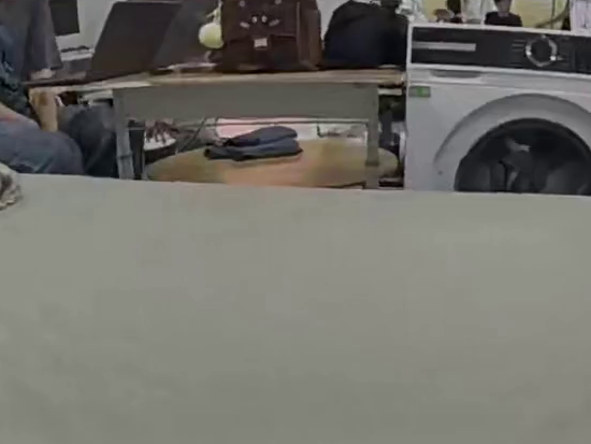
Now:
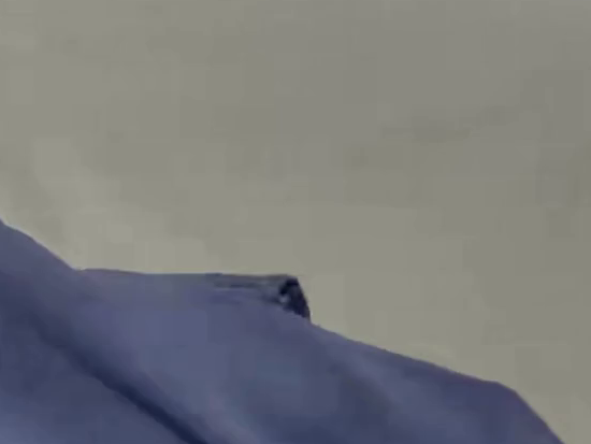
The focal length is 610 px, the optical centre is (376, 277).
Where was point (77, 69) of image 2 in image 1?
[35, 432]
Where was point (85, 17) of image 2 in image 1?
[41, 359]
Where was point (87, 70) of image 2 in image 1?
[43, 436]
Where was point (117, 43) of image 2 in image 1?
[69, 405]
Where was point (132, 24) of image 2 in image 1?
[82, 381]
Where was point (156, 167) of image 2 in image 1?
out of view
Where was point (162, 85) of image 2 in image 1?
out of view
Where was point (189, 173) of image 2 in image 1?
out of view
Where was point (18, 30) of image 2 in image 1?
out of view
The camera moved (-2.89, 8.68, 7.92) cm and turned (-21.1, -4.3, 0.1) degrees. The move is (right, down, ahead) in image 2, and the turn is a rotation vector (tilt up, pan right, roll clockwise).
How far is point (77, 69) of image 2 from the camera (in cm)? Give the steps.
Same point in image 1: (35, 432)
Lens distortion: too large to triangulate
Depth ≈ 32.1 cm
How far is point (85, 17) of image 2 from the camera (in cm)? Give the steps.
Same point in image 1: (41, 359)
Lens distortion: too large to triangulate
Depth ≈ 39.3 cm
